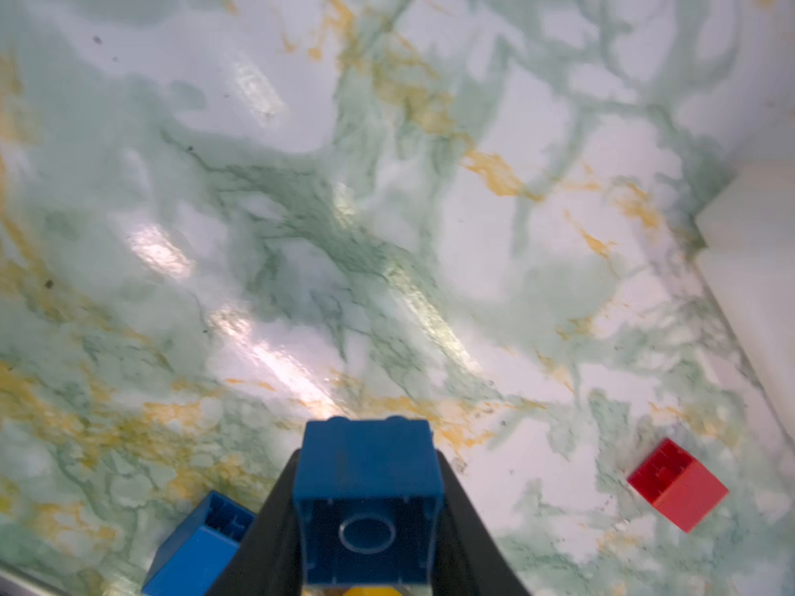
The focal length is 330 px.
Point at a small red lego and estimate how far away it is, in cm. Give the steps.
Position in the image: (672, 479)
Opposite edges: (656, 508), (699, 462)
Span in the image = √((699 - 656)² + (508 - 462)²) = 63 px
Actual span ≈ 3.1 cm
Depth = focal length · actual span / span in the image = 330 · 3.1 / 63 = 16.2 cm
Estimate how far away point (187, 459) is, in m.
0.140
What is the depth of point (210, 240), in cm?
11.9
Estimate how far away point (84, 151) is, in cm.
10.6
